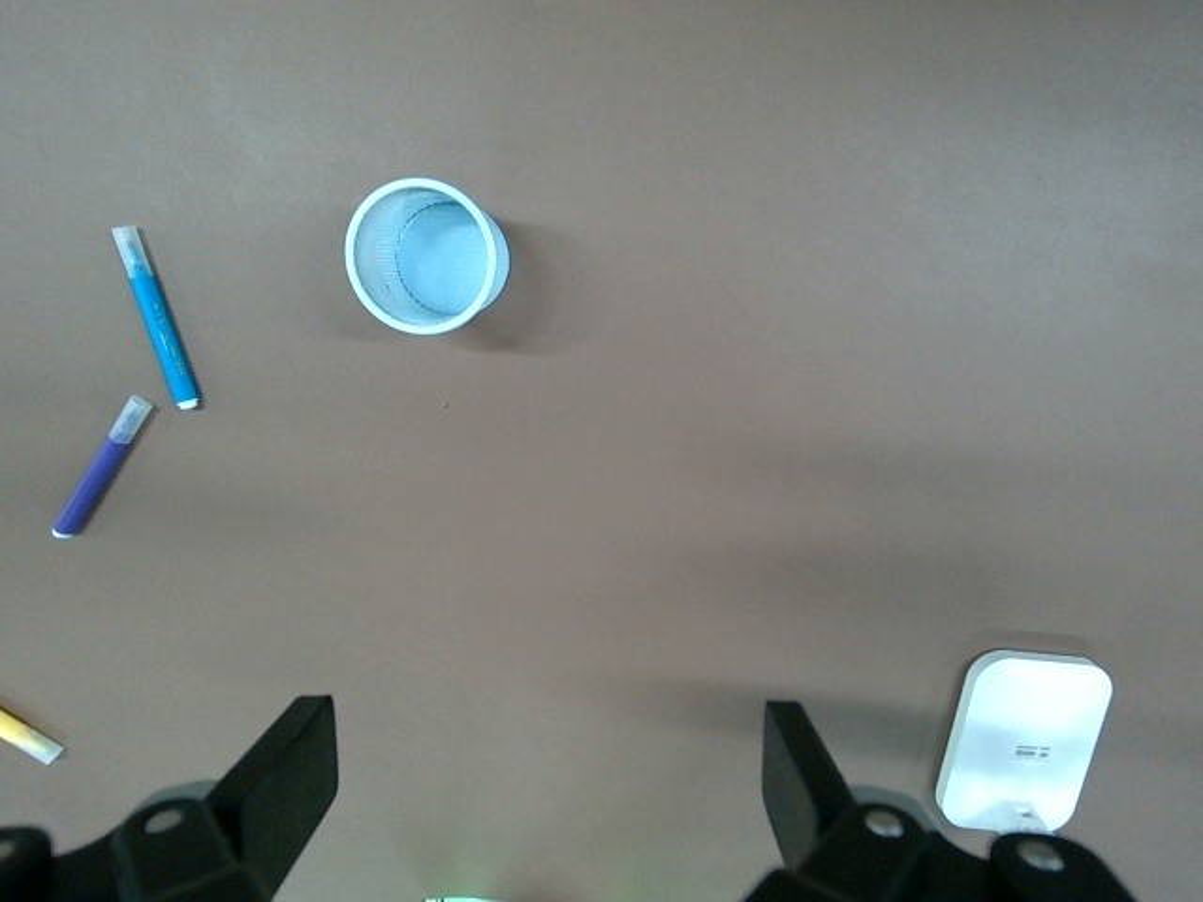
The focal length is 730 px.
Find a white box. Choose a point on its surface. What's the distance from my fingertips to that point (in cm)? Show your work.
Where the fingertips would meet: at (558, 718), depth ≈ 16.4 cm
White box: at (1023, 743), depth ≈ 61.3 cm
Forward = object depth − fingertip depth = 61.3 − 16.4 = 44.9 cm
Right of the fingertips ≈ 36.6 cm
Down from the fingertips ≈ 18.7 cm
Straight-line distance = √(forward² + right² + down²) = √(44.9² + 36.6² + 18.7²) = 60.9 cm
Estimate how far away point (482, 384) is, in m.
0.547
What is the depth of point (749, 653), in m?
0.606
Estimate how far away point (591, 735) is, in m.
0.623
